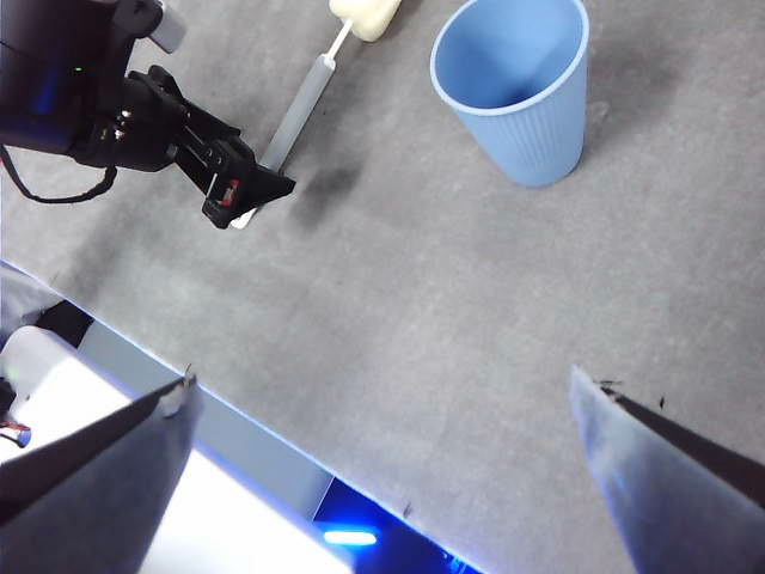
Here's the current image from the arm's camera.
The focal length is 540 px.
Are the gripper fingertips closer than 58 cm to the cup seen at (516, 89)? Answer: yep
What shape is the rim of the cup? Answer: The rim of the cup is round.
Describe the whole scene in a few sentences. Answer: A blue cup stands on a grey tabletop, and a black robot arm at the upper left holds a grey-handled tool with a cream-coloured head. The two jaws of the camera's own gripper show at the lower edges of the view. Beyond the table's edge there is a white surface and a glowing blue light.
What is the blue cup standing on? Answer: The blue cup is standing on a grey tabletop.
